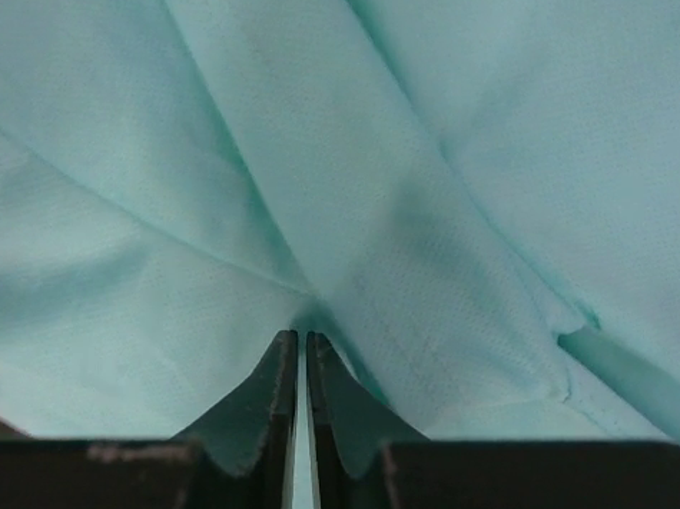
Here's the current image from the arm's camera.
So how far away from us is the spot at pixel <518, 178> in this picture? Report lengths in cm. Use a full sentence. The depth of the spot at pixel <518, 178> is 15.6 centimeters.
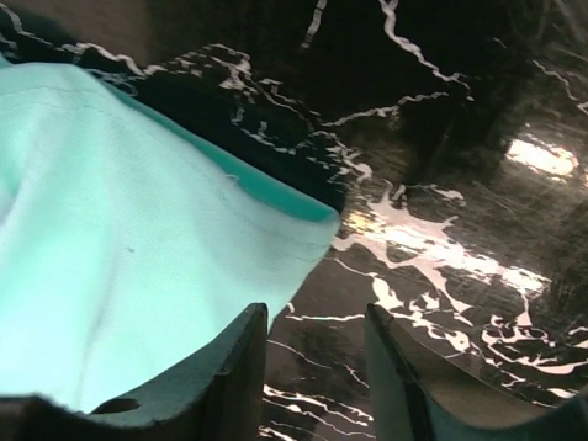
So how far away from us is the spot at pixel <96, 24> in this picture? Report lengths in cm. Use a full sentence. The depth of the spot at pixel <96, 24> is 14.8 centimeters.
